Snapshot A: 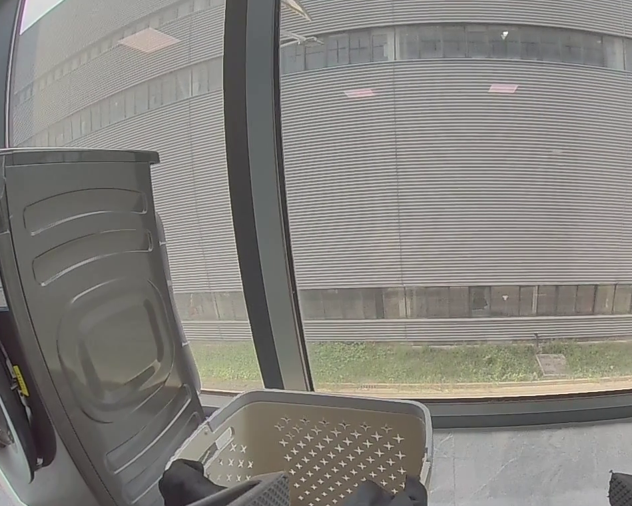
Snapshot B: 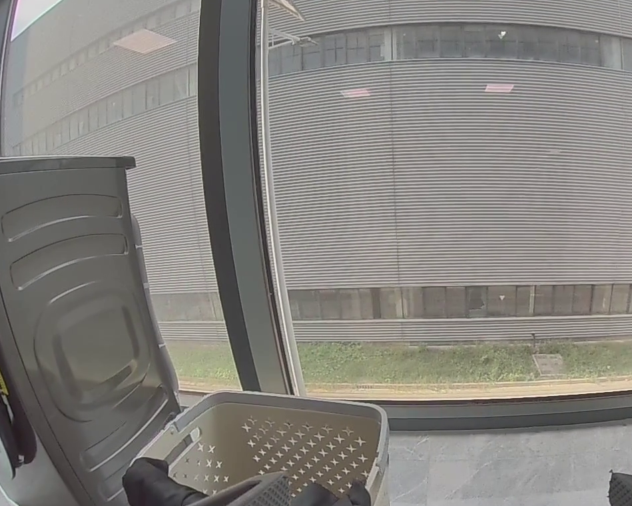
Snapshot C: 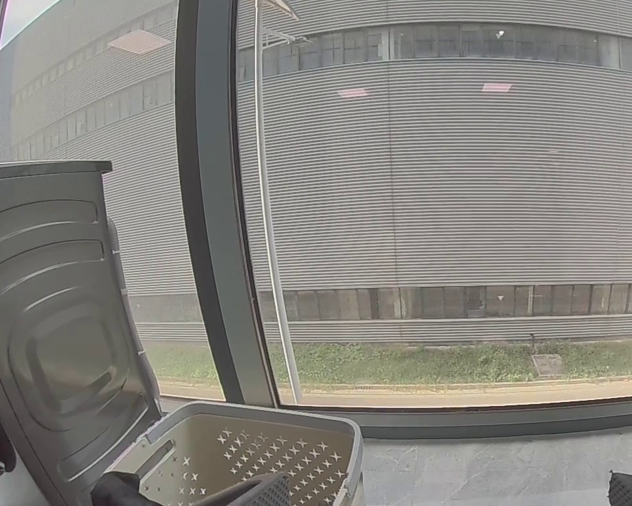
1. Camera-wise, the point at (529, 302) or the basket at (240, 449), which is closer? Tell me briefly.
The basket at (240, 449).
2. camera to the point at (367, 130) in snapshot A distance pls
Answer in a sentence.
I'd say 90.1 cm.
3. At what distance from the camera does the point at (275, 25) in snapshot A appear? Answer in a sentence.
The point at (275, 25) in snapshot A sits about 92.1 cm away.
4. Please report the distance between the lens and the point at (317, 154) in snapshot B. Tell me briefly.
Close to 94.7 cm.
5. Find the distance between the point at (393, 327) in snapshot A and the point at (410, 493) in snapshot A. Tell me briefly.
Somewhere around 66.4 cm.
